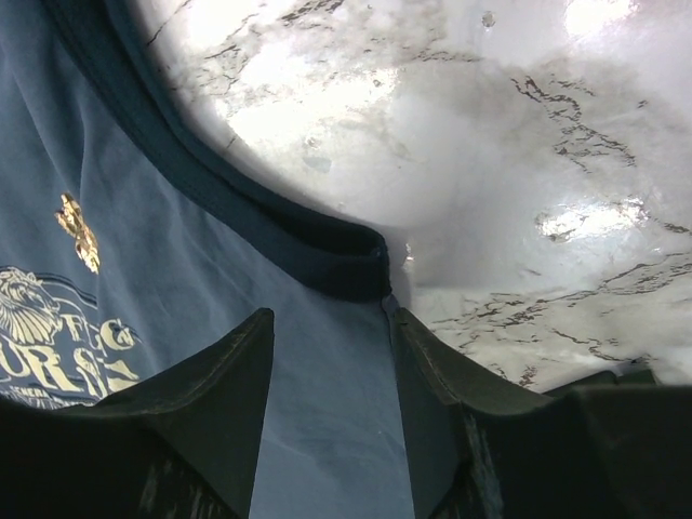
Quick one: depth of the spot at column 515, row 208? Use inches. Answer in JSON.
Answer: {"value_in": 5.4}
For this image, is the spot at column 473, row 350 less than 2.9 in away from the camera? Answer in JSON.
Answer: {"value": false}
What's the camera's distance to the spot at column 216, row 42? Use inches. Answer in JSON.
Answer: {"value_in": 5.7}
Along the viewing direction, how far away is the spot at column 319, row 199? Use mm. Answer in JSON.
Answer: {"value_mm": 159}
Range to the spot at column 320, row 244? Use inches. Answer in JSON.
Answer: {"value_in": 6.2}
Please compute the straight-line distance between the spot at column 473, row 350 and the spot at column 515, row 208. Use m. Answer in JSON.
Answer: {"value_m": 0.061}
